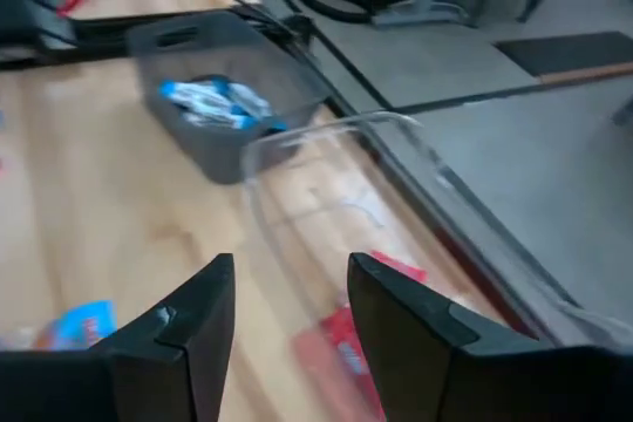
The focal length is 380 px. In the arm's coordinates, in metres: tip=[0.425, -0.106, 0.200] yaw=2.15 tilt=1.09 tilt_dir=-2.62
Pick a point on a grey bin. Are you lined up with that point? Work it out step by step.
Grey bin: at (209, 100)
Where the gripper would land if lowered vertically: below the picture
Offset right in the picture ≈ -0.061 m
Offset up in the picture ≈ 0.331 m
Picture right, in the arm's axes = (cos(yaw), sin(yaw)) = (cos(2.15), sin(2.15)) = (-0.547, 0.837)
Picture up, in the arm's axes = (-sin(yaw), cos(yaw)) = (-0.837, -0.547)
Move = offset right * picture right + offset up * picture up = -0.061 * (-0.547, 0.837) + 0.331 * (-0.837, -0.547) = (-0.244, -0.232) m
New position = tip + move = (0.425, -0.106) + (-0.244, -0.232) = (0.181, -0.338) m
Distance to move = sqrt((-0.244)^2 + (-0.232)^2) = 0.337 m
Lined up (within 0.02 m)? 0.337 >= 0.02, so no
